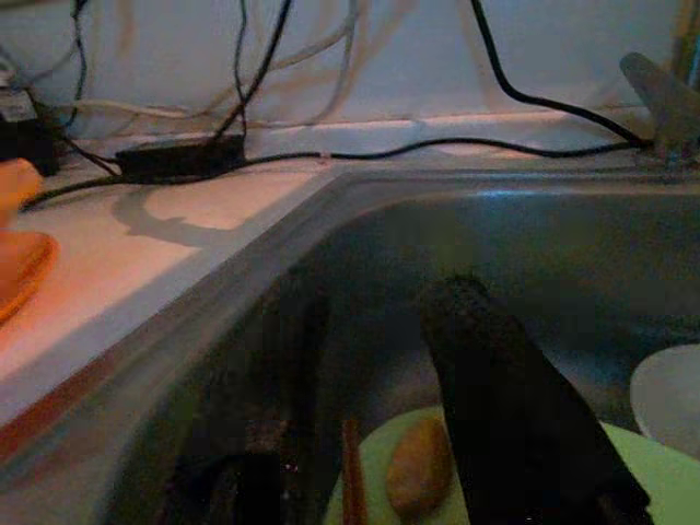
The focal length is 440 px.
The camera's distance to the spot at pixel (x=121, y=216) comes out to 369 mm.
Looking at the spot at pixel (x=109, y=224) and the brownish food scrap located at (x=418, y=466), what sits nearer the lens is the brownish food scrap located at (x=418, y=466).
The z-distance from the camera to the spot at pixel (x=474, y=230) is 341 mm.
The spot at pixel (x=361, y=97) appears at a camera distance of 429 mm.
